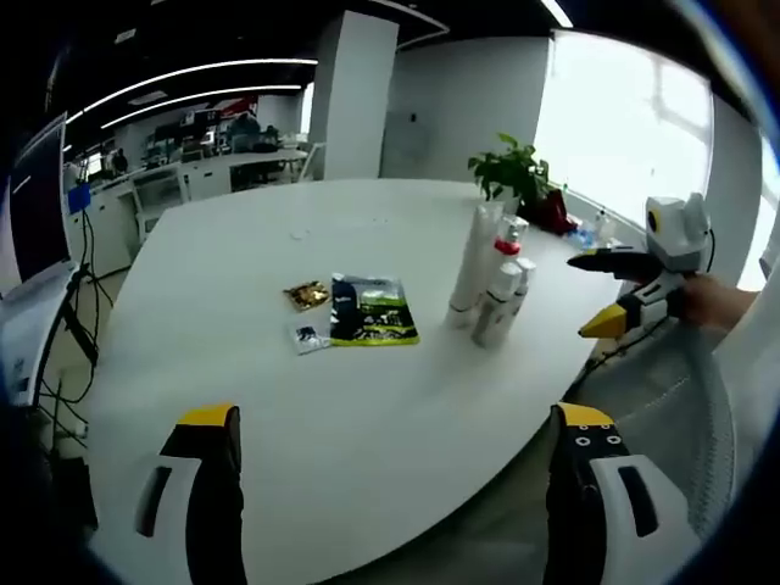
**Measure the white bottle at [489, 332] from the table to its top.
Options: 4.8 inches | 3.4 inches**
4.8 inches

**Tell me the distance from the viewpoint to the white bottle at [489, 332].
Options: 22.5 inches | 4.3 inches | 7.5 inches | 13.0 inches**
13.0 inches

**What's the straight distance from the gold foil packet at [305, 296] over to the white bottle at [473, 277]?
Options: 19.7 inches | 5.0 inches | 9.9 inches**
9.9 inches

